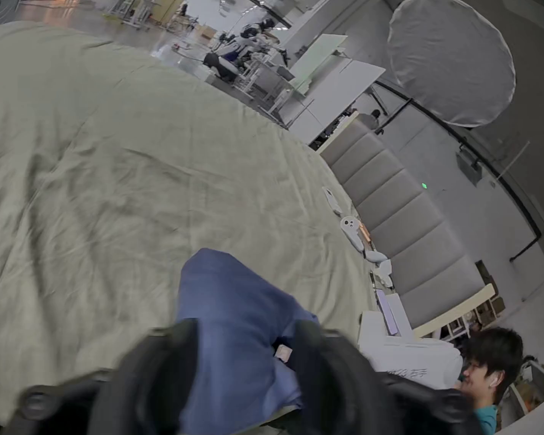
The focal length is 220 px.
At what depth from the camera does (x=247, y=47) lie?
10.367ft

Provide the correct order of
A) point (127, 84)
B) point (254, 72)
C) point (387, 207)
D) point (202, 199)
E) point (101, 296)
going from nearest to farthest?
point (101, 296)
point (202, 199)
point (127, 84)
point (387, 207)
point (254, 72)

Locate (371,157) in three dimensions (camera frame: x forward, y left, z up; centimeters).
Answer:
(105.3, -53.0, 31.5)

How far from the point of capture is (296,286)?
37.3 centimetres

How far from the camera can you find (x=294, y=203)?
1.940 ft

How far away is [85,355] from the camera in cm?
10.6

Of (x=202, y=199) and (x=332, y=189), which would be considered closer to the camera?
(x=202, y=199)

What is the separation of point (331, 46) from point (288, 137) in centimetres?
365.3

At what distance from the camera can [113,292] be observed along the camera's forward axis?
0.159 m

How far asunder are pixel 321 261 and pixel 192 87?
733mm

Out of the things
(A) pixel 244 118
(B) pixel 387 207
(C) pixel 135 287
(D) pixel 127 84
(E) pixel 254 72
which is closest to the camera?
(C) pixel 135 287

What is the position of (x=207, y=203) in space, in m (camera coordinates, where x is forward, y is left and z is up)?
(0.343, 0.105, 0.024)

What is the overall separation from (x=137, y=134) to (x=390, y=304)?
870 millimetres

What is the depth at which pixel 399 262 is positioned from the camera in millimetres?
821

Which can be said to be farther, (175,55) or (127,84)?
(175,55)

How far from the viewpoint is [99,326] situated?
0.430 feet

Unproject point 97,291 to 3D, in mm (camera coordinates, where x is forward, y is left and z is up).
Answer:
(148, 160, -68)

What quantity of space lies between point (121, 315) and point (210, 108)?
663 millimetres

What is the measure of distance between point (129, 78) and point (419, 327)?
129.0 cm

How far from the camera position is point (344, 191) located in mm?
1117

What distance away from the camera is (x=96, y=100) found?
289 mm

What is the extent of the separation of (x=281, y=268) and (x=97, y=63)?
720 millimetres

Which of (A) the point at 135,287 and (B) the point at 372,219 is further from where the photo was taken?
(B) the point at 372,219
